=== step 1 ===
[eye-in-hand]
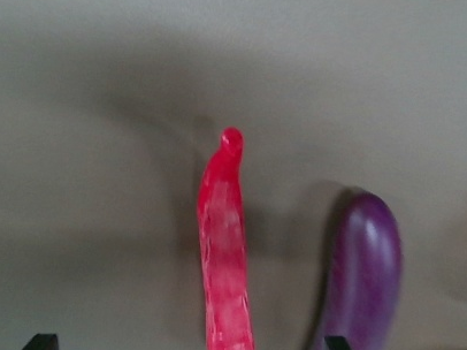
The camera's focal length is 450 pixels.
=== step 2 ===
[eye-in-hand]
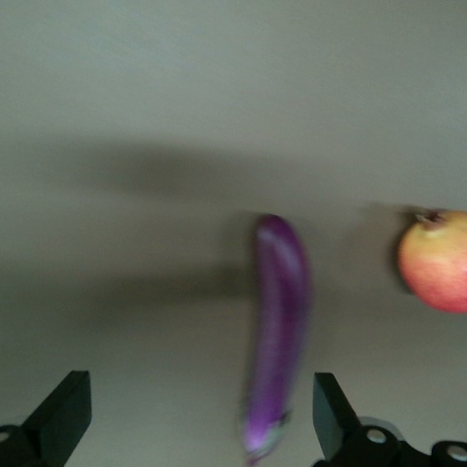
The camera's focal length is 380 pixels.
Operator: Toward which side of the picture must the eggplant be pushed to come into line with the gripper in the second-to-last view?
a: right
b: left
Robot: b: left
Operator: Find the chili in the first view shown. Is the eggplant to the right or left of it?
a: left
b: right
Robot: b: right
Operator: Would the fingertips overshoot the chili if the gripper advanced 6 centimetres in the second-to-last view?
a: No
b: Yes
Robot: a: No
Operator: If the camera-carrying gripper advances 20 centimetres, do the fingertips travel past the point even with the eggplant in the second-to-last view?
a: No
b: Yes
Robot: b: Yes
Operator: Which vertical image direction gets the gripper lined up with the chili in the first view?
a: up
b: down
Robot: a: up
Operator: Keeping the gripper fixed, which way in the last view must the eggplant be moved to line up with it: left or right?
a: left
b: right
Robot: a: left
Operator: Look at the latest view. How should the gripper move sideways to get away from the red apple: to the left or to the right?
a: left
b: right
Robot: a: left
